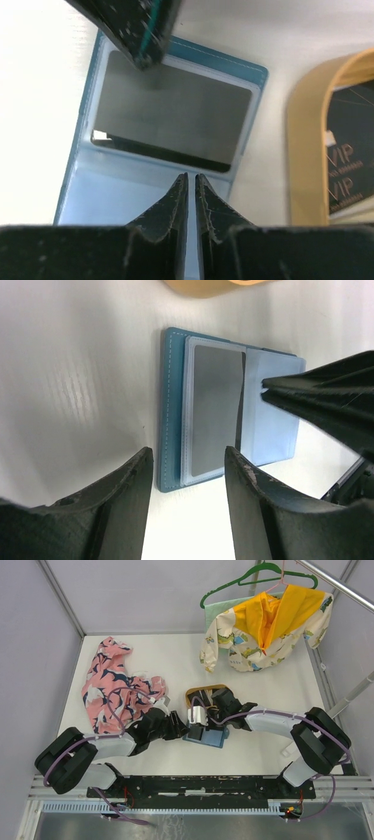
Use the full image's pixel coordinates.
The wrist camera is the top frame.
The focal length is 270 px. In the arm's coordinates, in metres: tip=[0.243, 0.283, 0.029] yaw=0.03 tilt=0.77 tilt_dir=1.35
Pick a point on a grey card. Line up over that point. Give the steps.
Grey card: pixel (174, 117)
Spot straight below the gripper: (184, 171)
Offset right in the image ≈ -0.006 m
Offset up in the image ≈ 0.033 m
Image right, in the arm's axes = (cos(yaw), sin(yaw)) = (cos(0.03), sin(0.03)) = (1.000, 0.030)
Image up, in the arm's axes = (-sin(yaw), cos(yaw)) = (-0.030, 1.000)
Move = offset right · image right + offset up · image up = -0.006 · (1.000, 0.030) + 0.033 · (-0.030, 1.000) = (-0.007, 0.033) m
Target = tip + move = (0.243, 0.283) + (-0.007, 0.033) = (0.236, 0.316) m
Distance to move = √((-0.007)² + 0.033²) = 0.034 m
Already lined up (within 0.02 m)? 0.034 ≥ 0.02, so no
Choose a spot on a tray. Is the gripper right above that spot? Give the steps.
Tray: pixel (303, 123)
Spot straight below the gripper: (184, 171)
Offset right in the image ≈ 0.066 m
Offset up in the image ≈ 0.030 m
Image right, in the arm's axes = (cos(yaw), sin(yaw)) = (cos(0.03), sin(0.03)) = (1.000, 0.030)
Image up, in the arm's axes = (-sin(yaw), cos(yaw)) = (-0.030, 1.000)
Move = offset right · image right + offset up · image up = 0.066 · (1.000, 0.030) + 0.030 · (-0.030, 1.000) = (0.065, 0.032) m
Target = tip + move = (0.243, 0.283) + (0.065, 0.032) = (0.308, 0.315) m
Distance to move = √(0.065² + 0.032²) = 0.072 m
Lined up (within 0.02 m)? 0.072 ≥ 0.02, so no
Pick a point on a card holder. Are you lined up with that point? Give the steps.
Card holder: pixel (257, 74)
Spot straight below the gripper: (184, 171)
Offset right in the image ≈ 0.049 m
Offset up in the image ≈ 0.061 m
Image right, in the arm's axes = (cos(yaw), sin(yaw)) = (cos(0.03), sin(0.03)) = (1.000, 0.030)
Image up, in the arm's axes = (-sin(yaw), cos(yaw)) = (-0.030, 1.000)
Move = offset right · image right + offset up · image up = 0.049 · (1.000, 0.030) + 0.061 · (-0.030, 1.000) = (0.047, 0.062) m
Target = tip + move = (0.243, 0.283) + (0.047, 0.062) = (0.290, 0.345) m
Distance to move = √(0.047² + 0.062²) = 0.078 m
Lined up (within 0.02 m)? 0.078 ≥ 0.02, so no
